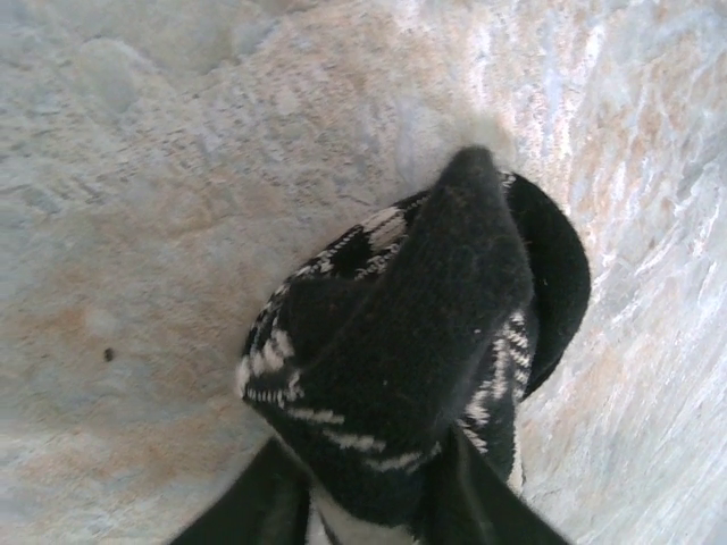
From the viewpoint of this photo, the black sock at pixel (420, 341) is 7 cm away.
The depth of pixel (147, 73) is 7 cm.
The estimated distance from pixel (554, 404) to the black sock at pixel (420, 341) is 15 cm.
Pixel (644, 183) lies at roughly 17 cm from the camera.
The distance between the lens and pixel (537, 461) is 21 cm.
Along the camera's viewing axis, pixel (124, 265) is 8 cm out.
